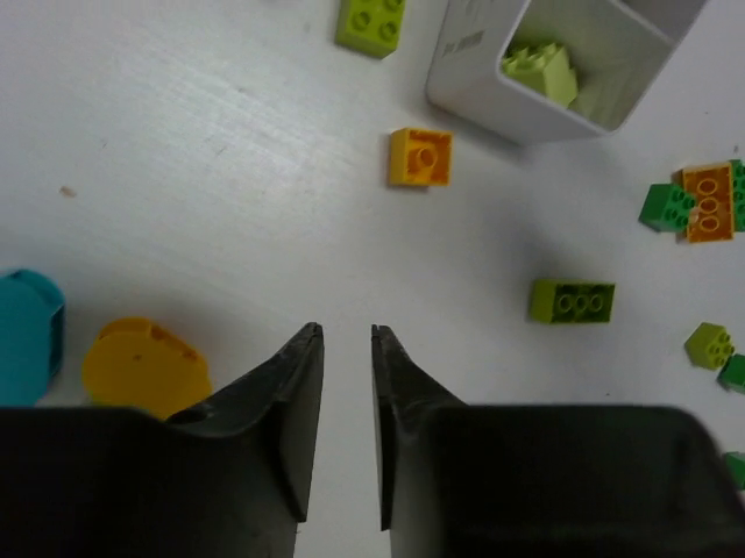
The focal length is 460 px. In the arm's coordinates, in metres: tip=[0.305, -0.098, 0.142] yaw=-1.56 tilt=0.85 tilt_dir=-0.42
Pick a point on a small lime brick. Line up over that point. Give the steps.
Small lime brick: at (710, 348)
Going straight down, the gripper lands at: (260, 284)
Offset right in the image ≈ 0.408 m
Offset up in the image ≈ -0.080 m
Image right, in the arm's axes = (cos(yaw), sin(yaw)) = (cos(-1.56), sin(-1.56)) = (0.011, -1.000)
Image up, in the arm's axes = (-sin(yaw), cos(yaw)) = (1.000, 0.011)
Move = offset right × image right + offset up × image up = 0.408 × (0.011, -1.000) + (-0.080) × (1.000, 0.011) = (-0.076, -0.409) m
Goal = tip + move = (0.305, -0.098) + (-0.076, -0.409) = (0.229, -0.507) m
Length of the move = √((-0.076)² + (-0.409)²) = 0.416 m
Lined up before the move (within 0.02 m)? 0.416 ≥ 0.02, so no
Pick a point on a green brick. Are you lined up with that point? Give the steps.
Green brick: at (368, 28)
Going straight down, the gripper lands at: (260, 284)
Offset right in the image ≈ 0.058 m
Offset up in the image ≈ 0.141 m
Image right, in the arm's axes = (cos(yaw), sin(yaw)) = (cos(-1.56), sin(-1.56)) = (0.011, -1.000)
Image up, in the arm's axes = (-sin(yaw), cos(yaw)) = (1.000, 0.011)
Move = offset right × image right + offset up × image up = 0.058 × (0.011, -1.000) + 0.141 × (1.000, 0.011) = (0.142, -0.056) m
Goal = tip + move = (0.305, -0.098) + (0.142, -0.056) = (0.447, -0.154) m
Length of the move = √(0.142² + (-0.056)²) = 0.153 m
Lined up (within 0.02 m)? 0.153 ≥ 0.02, so no
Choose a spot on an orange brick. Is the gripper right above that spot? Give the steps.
Orange brick: at (710, 183)
Going straight down, the gripper lands at: (260, 284)
Offset right in the image ≈ 0.367 m
Offset up in the image ≈ 0.068 m
Image right, in the arm's axes = (cos(yaw), sin(yaw)) = (cos(-1.56), sin(-1.56)) = (0.011, -1.000)
Image up, in the arm's axes = (-sin(yaw), cos(yaw)) = (1.000, 0.011)
Move = offset right × image right + offset up × image up = 0.367 × (0.011, -1.000) + 0.068 × (1.000, 0.011) = (0.072, -0.366) m
Goal = tip + move = (0.305, -0.098) + (0.072, -0.366) = (0.377, -0.464) m
Length of the move = √(0.072² + (-0.366)²) = 0.373 m
Lined up (within 0.02 m)? 0.373 ≥ 0.02, so no
